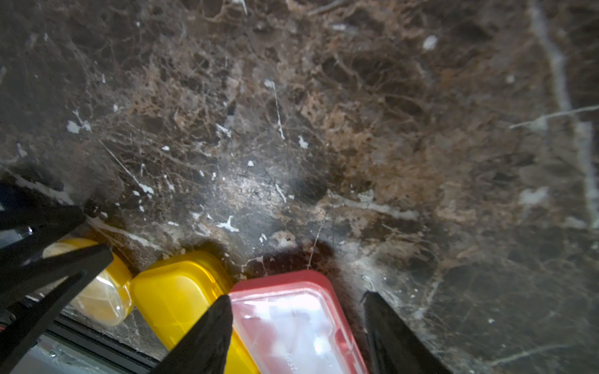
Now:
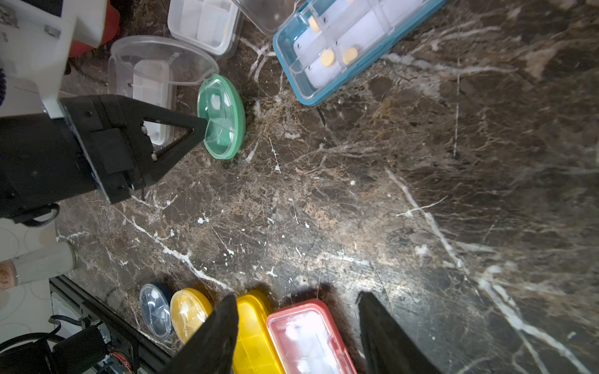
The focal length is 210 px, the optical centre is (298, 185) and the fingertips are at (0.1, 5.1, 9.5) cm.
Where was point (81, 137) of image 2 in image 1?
out of view
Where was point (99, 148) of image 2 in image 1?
out of view
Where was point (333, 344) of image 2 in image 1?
[337, 337]
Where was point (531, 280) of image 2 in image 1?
out of view
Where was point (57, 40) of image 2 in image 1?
out of view
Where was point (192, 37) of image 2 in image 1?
out of view
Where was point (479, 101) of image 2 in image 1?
out of view
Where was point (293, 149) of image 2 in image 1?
out of view
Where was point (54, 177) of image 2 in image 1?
out of view
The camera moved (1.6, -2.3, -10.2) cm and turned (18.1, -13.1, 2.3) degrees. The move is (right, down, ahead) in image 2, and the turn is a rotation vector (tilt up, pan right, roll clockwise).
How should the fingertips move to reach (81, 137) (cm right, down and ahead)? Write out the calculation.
Same point in image 1: out of view, so can't triangulate
Depth ≈ 13.1 cm
Right of the camera ≈ -13.6 cm
Down from the camera ≈ -2.8 cm
Offset = (right, down, depth) − fingertips = (-13.6, -2.8, 13.1) − (0.1, 5.1, 9.5) = (-13.7, -7.9, 3.6) cm
Between the fingers? no
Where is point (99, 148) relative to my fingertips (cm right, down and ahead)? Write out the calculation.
Same point in image 1: out of view, so can't triangulate
Depth ≈ 13.8 cm
Right of the camera ≈ -13.2 cm
Down from the camera ≈ -2.3 cm
Offset = (right, down, depth) − fingertips = (-13.2, -2.3, 13.8) − (0.1, 5.1, 9.5) = (-13.3, -7.4, 4.3) cm
Between the fingers? no
